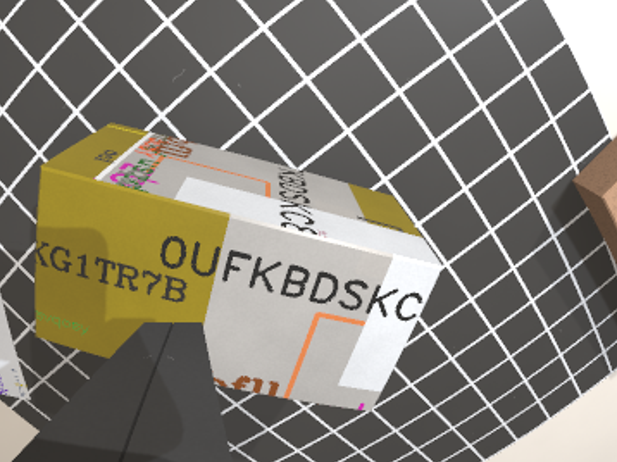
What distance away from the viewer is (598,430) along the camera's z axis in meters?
0.264

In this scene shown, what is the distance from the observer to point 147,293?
0.123 metres

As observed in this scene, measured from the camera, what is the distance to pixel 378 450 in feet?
0.798

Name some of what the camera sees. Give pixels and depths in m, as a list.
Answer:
- box [230,262]: 0.121 m

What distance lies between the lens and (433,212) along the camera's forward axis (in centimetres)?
18.6

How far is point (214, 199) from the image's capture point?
12.2 centimetres

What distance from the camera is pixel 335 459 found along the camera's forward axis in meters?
0.243

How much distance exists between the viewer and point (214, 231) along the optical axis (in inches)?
4.60
